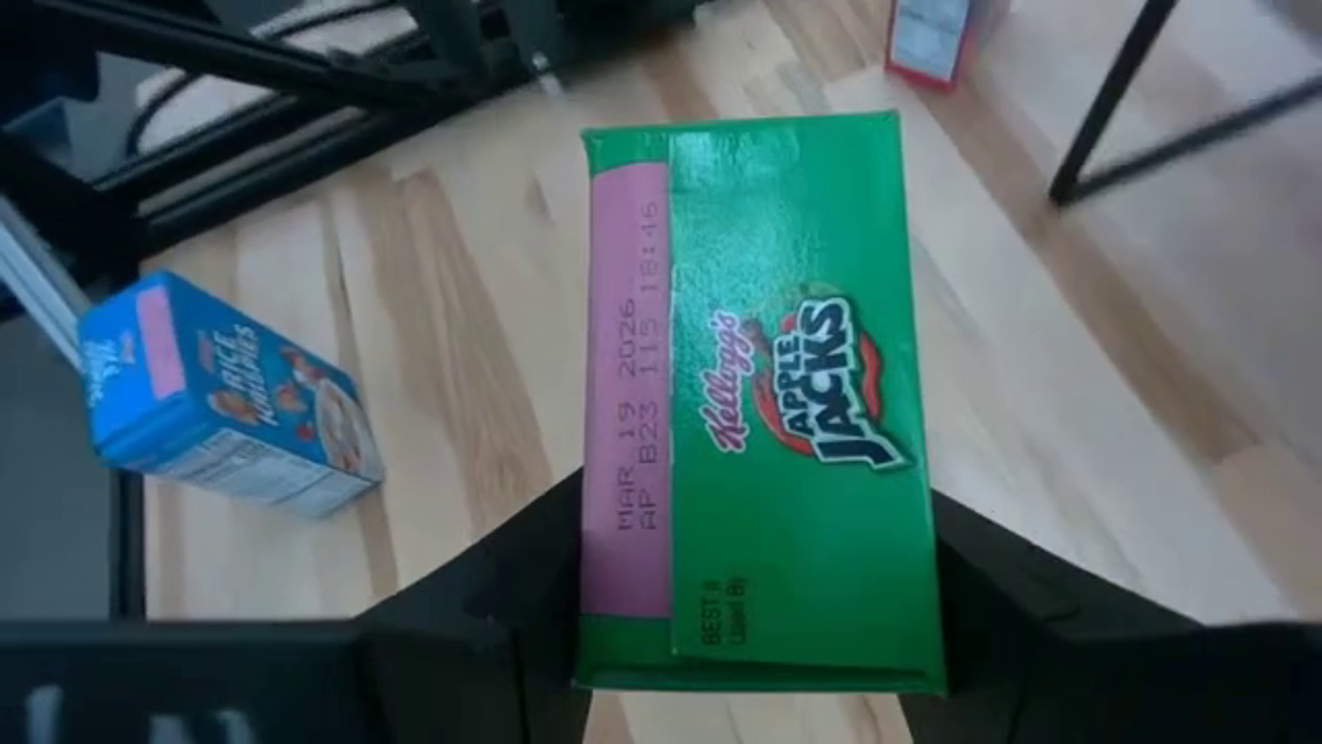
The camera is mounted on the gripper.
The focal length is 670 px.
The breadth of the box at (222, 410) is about 3.1 in.
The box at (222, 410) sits 10.3 in from the camera.
